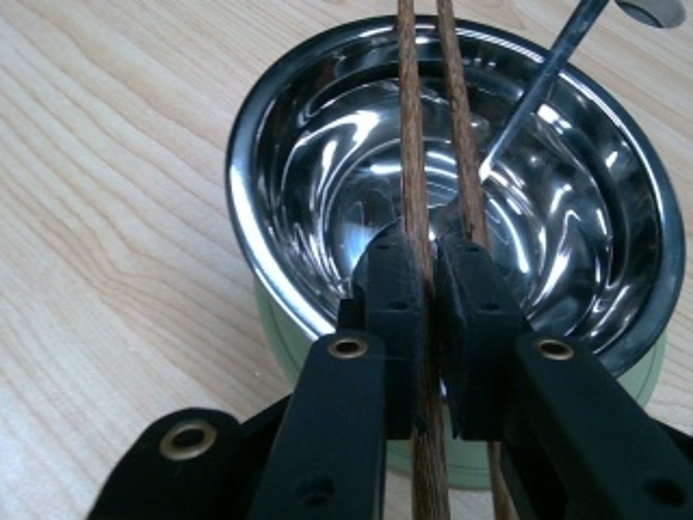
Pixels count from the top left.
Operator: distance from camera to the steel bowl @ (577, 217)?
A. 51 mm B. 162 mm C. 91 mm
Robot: B
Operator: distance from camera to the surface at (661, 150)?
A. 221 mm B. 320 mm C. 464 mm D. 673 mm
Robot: A
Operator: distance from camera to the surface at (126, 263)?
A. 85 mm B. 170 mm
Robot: B
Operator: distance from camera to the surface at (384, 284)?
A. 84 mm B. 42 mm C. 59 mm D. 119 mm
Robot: A
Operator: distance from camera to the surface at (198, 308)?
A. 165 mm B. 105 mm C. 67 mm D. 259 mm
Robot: A
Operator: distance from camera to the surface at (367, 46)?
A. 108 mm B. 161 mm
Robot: B
